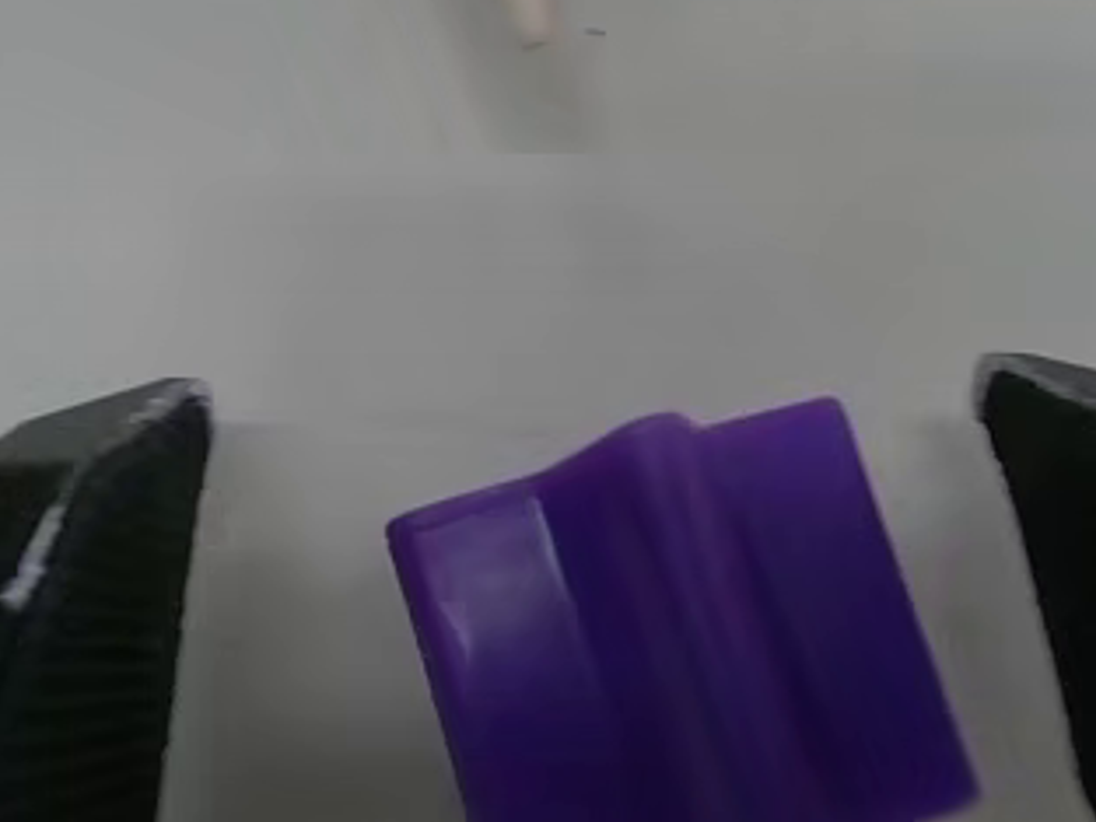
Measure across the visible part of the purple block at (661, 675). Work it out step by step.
Actual size ~ 3.1 cm
Opposite edges: (451, 745), (906, 594)
Size in the image = sqrt((906 - 451)**2 + (745 - 594)**2) = 479 px
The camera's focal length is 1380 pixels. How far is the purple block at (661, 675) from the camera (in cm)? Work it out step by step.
Distance = focal length * actual size / size in the image = 1380 * 3.1 / 479 = 8.9 cm
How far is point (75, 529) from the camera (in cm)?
7.4
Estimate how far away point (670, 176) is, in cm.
11.9
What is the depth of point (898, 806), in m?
0.08
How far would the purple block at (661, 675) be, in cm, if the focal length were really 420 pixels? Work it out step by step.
Distance = focal length * actual size / size in the image = 420 * 3.1 / 479 = 2.7 cm
